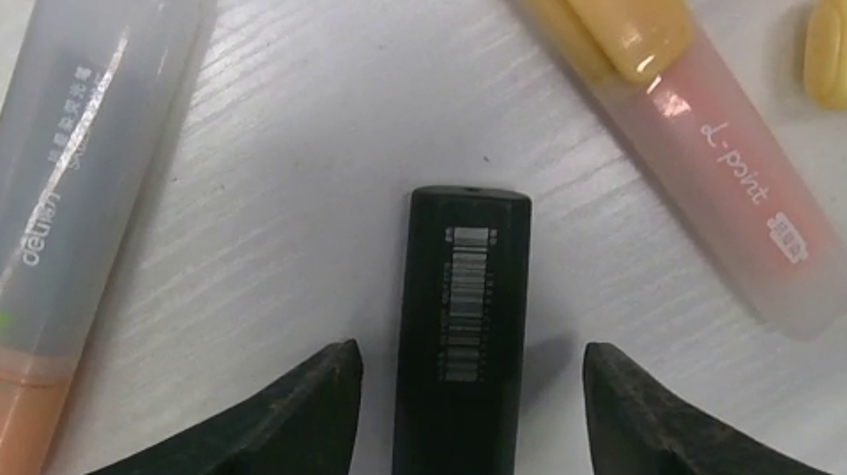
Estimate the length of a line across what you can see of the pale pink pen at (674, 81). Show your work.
Real size ≈ 2.3 cm
Edge pixels: (614, 122), (717, 54)
Apparent size = √((717 - 614)² + (122 - 54)²) = 123 px
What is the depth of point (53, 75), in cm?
11.3
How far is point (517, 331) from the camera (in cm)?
13.6
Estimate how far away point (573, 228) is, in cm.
14.8
